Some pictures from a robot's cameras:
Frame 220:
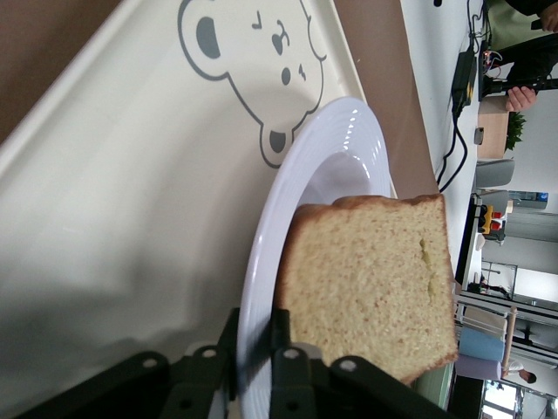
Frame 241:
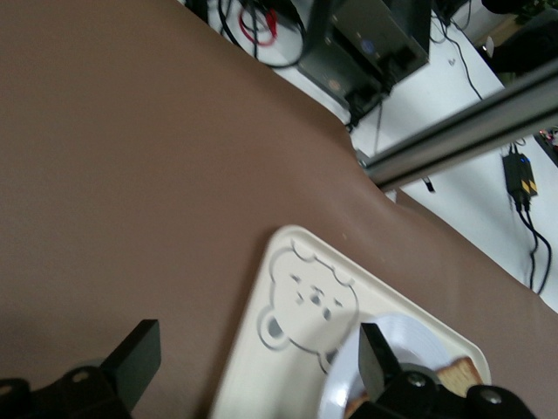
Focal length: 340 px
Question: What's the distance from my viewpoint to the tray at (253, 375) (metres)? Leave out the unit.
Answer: 0.261

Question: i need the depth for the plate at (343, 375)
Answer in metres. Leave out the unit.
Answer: 0.274

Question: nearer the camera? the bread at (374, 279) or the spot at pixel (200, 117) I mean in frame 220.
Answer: spot at pixel (200, 117)

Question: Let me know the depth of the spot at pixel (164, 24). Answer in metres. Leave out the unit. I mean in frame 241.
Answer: 0.315

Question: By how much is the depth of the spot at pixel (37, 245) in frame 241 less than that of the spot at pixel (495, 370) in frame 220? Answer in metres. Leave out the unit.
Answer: 0.731

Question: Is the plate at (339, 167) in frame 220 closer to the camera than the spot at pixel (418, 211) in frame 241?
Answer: Yes

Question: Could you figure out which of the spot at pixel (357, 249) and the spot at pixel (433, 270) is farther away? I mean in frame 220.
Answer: spot at pixel (433, 270)

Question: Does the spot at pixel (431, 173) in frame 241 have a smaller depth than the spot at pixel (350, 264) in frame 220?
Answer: No

